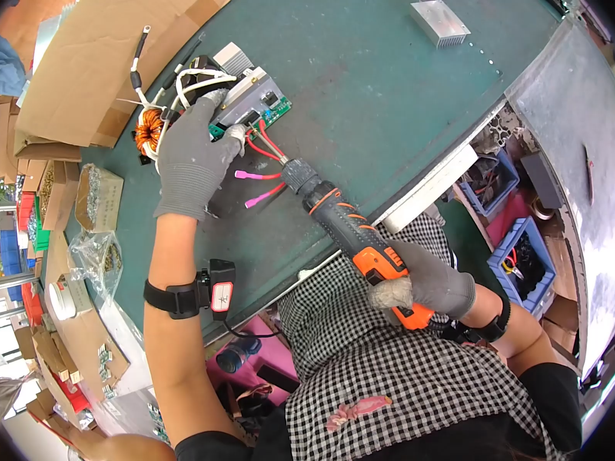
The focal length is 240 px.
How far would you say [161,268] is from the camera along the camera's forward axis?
0.193 m

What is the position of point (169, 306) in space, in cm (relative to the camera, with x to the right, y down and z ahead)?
(-13.3, 7.6, 19.4)

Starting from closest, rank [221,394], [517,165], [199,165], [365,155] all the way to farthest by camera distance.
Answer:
[199,165] → [365,155] → [517,165] → [221,394]

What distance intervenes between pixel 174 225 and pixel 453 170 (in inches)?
13.56

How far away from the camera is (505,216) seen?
0.572 m

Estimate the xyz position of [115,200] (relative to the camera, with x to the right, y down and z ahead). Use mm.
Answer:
(-347, -50, 323)

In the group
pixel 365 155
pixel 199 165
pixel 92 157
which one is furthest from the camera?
pixel 92 157

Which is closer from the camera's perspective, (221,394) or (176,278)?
(176,278)

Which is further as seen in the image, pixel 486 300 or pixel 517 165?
pixel 517 165

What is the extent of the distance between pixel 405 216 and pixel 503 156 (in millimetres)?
554

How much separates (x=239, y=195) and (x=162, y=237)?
0.121 metres

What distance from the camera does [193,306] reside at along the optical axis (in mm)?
212

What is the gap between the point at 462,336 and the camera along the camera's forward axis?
0.764ft

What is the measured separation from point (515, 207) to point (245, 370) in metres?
1.140

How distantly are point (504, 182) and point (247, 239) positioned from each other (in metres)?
0.772

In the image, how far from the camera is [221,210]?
29.6cm

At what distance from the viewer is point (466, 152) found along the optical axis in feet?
0.887

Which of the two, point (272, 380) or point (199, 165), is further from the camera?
point (272, 380)

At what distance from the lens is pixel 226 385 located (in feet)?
2.483

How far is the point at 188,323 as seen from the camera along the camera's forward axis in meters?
0.213

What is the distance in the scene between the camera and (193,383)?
202 mm

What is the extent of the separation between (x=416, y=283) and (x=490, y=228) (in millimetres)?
615

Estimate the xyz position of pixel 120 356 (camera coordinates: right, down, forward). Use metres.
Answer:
(-0.444, 0.312, 0.373)
